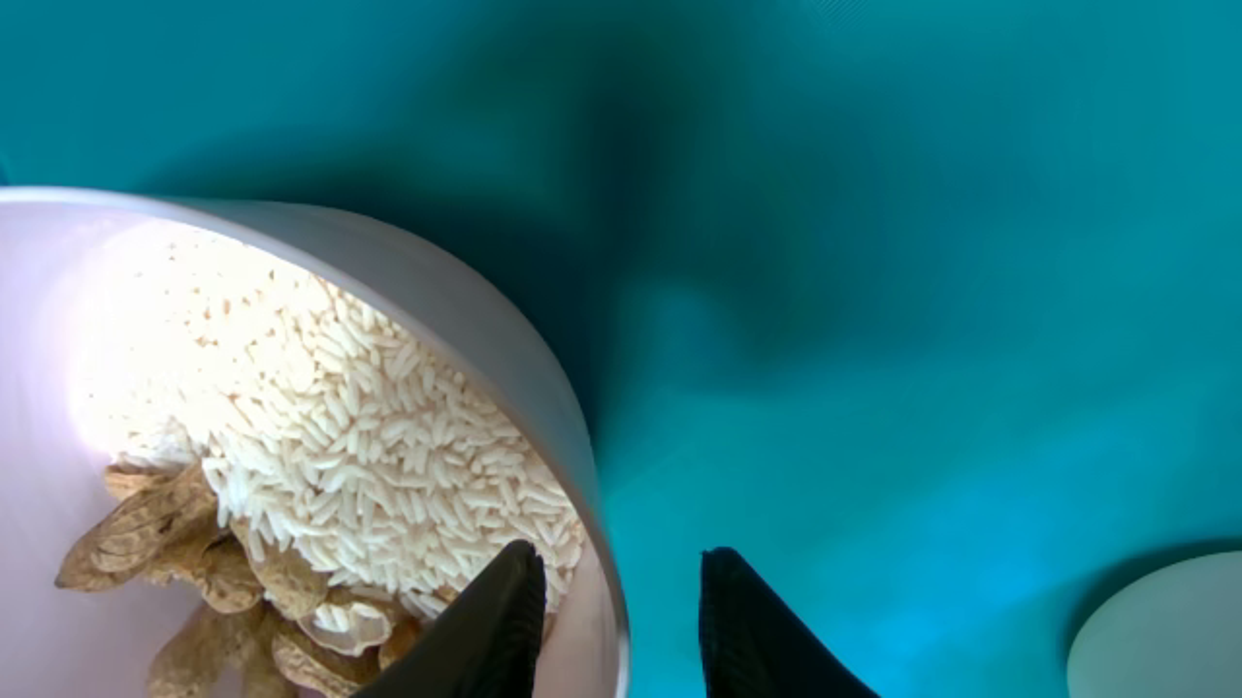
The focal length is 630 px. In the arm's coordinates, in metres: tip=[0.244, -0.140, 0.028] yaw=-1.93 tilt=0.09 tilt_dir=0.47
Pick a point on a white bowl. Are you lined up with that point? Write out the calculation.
White bowl: at (84, 638)
Going straight down, the gripper lands at: (629, 455)
Error right in the picture ≈ -0.101 m
Error up in the picture ≈ -0.028 m
Picture right, in the arm's axes = (cos(yaw), sin(yaw)) = (cos(-1.93), sin(-1.93)) = (-0.352, -0.936)
Picture up, in the arm's axes = (-sin(yaw), cos(yaw)) = (0.936, -0.352)
Move = error right * picture right + error up * picture up = -0.101 * (-0.352, -0.936) + (-0.028) * (0.936, -0.352) = (0.009, 0.104) m
Target = tip + move = (0.244, -0.140) + (0.009, 0.104) = (0.253, -0.036) m
Length of the move = sqrt(0.009^2 + 0.104^2) = 0.104 m
Lined up (within 0.02 m)? 0.104 >= 0.02, so no
